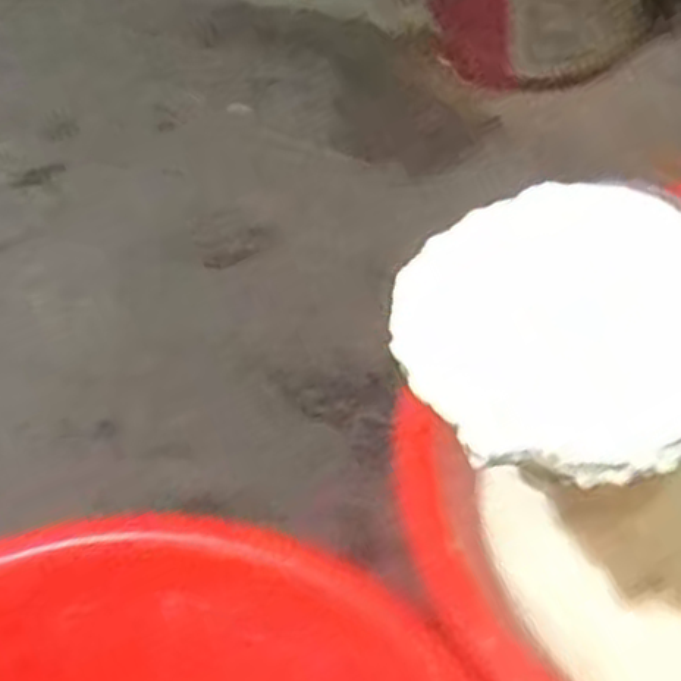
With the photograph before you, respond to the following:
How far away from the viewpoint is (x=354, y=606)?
0.698 m

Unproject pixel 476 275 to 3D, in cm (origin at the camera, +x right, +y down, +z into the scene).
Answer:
(6.7, -3.2, 53.0)

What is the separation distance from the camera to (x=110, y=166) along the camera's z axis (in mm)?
1276

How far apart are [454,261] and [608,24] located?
2.643 ft

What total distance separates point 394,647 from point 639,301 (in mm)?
295

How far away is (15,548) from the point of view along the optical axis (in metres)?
0.772

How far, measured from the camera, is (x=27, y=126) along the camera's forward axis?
4.480 ft

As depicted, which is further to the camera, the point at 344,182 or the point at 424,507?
the point at 344,182

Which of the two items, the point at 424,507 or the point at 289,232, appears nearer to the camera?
the point at 424,507

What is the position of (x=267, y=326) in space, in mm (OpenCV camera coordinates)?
(-72, -15, 1112)

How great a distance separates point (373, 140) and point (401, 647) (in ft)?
2.625

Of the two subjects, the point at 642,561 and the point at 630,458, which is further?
the point at 642,561

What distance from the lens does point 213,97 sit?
1.340m

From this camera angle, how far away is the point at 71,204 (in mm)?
1224

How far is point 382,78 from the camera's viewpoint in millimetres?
1327

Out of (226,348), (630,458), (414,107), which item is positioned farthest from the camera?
(414,107)

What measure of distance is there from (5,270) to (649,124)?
747 mm

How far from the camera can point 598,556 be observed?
768 mm

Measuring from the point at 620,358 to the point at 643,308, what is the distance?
30 mm

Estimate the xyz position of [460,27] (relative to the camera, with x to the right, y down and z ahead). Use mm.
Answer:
(142, -373, 1268)

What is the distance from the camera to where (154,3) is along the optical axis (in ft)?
4.906

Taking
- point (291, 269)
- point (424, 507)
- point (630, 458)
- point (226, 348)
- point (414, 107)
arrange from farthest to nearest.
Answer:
1. point (414, 107)
2. point (291, 269)
3. point (226, 348)
4. point (424, 507)
5. point (630, 458)

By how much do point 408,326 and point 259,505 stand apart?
0.472 m
